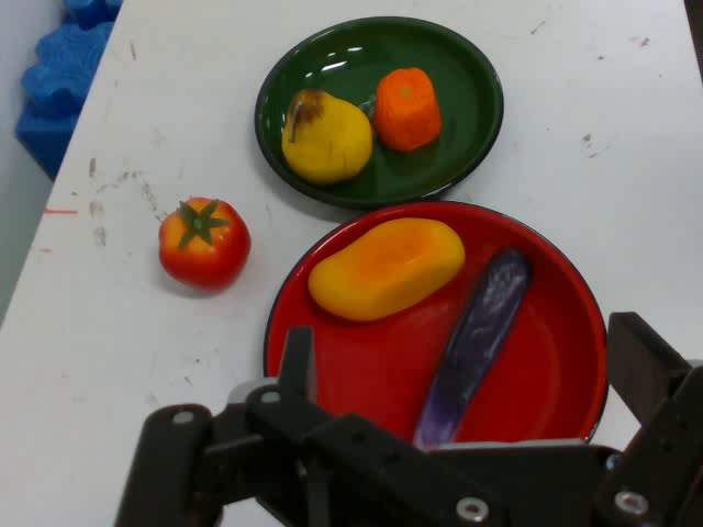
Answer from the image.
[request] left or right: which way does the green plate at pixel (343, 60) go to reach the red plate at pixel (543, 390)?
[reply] right
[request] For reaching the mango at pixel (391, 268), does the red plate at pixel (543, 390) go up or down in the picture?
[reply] up
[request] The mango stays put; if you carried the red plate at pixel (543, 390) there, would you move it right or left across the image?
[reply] left
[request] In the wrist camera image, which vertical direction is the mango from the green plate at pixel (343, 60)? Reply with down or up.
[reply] down
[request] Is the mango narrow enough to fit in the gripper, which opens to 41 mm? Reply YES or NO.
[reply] NO
